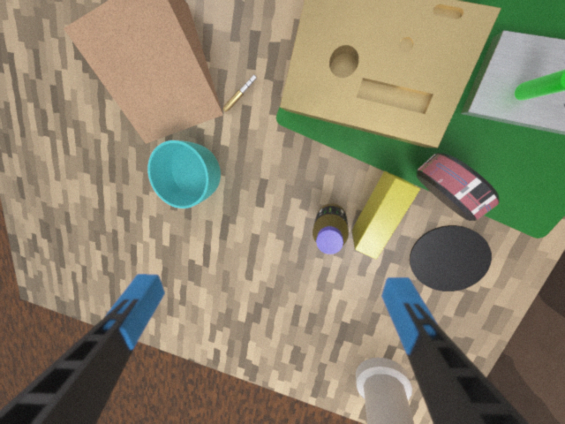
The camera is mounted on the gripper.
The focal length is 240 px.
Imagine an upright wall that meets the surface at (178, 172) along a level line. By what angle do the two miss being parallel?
Approx. 90°.

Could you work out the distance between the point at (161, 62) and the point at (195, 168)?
Approx. 150 mm.

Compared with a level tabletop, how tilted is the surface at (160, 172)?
Approx. 86°.

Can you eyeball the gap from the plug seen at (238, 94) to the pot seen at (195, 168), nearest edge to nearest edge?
Approx. 63 mm.

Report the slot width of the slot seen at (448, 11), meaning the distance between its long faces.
Approx. 10 mm.

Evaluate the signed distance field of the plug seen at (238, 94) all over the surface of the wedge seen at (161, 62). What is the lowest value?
Approx. 5 mm.

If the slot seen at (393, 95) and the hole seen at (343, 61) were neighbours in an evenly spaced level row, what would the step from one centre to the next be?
Approx. 69 mm.

